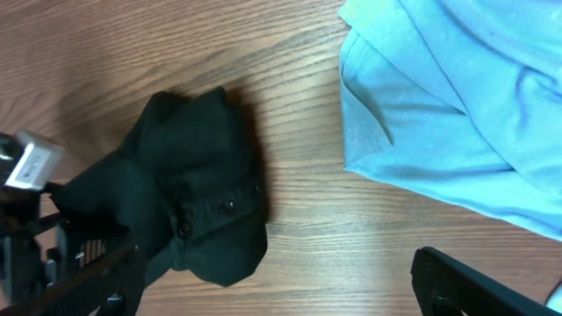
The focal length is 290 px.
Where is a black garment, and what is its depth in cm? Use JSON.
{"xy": [174, 185], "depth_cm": 27.0}
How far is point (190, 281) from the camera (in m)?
0.401
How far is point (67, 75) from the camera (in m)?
0.337
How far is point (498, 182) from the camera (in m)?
0.241
